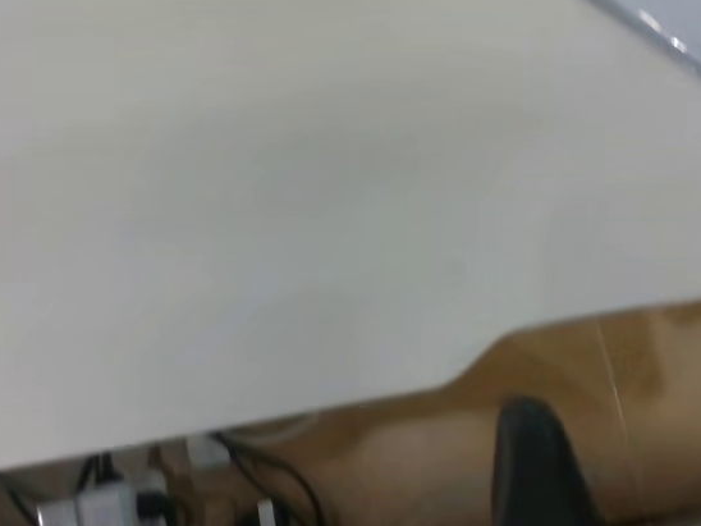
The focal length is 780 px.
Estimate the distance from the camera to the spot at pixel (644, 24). 0.491 metres
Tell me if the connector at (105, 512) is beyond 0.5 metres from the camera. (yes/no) yes
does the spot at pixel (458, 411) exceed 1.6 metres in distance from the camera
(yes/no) no
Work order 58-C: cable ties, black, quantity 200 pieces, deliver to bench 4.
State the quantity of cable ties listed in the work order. The work order lists 200 pieces.
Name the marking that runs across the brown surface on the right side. A thin, pale line
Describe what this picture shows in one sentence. A large, plain white surface fills most of the blurry view, with a brown surface below it, some dark cables and pale plug-like pieces at the lower left, and a dark rounded finger at the bottom.
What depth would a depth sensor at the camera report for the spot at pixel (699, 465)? 1.167 metres
